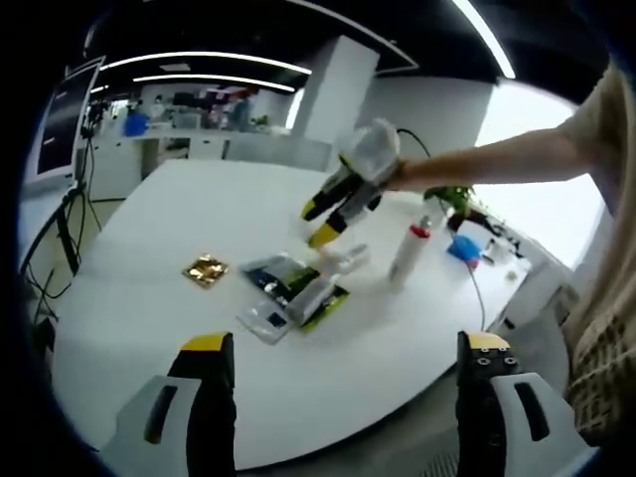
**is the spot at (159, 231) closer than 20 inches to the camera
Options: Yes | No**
Yes

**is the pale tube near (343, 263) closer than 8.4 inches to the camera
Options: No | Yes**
No

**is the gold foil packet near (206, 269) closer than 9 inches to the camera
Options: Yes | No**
No

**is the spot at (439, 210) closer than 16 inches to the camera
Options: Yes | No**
No

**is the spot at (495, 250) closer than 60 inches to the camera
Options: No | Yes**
Yes

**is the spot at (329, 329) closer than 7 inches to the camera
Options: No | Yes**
No

